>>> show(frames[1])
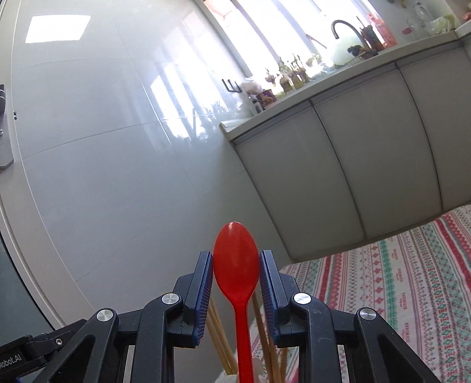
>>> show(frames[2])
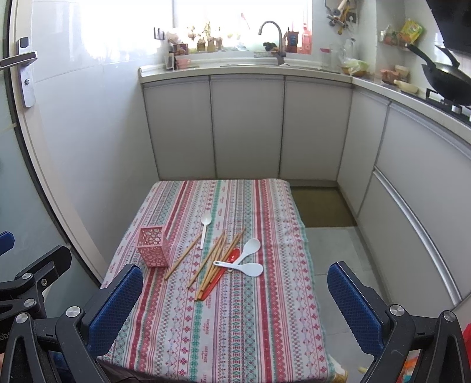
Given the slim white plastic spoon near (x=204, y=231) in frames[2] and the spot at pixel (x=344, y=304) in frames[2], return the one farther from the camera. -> The more distant is the slim white plastic spoon near (x=204, y=231) in frames[2].
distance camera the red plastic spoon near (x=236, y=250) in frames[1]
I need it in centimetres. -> About 10.9 cm.
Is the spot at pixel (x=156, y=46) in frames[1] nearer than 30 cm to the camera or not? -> No.
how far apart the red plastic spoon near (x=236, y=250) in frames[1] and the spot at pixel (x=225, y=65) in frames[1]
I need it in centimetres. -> Somewhere around 130.3 cm.
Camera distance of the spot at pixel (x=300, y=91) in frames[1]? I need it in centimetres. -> It's 68.0 cm away.
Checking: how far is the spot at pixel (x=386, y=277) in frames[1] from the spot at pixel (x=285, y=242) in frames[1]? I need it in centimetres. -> About 65.1 cm apart.
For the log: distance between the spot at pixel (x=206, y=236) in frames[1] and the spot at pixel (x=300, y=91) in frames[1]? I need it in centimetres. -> That's roughly 61.4 cm.
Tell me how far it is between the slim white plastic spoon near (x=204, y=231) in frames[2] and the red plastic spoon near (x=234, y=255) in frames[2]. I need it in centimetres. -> My estimate is 12.2 cm.
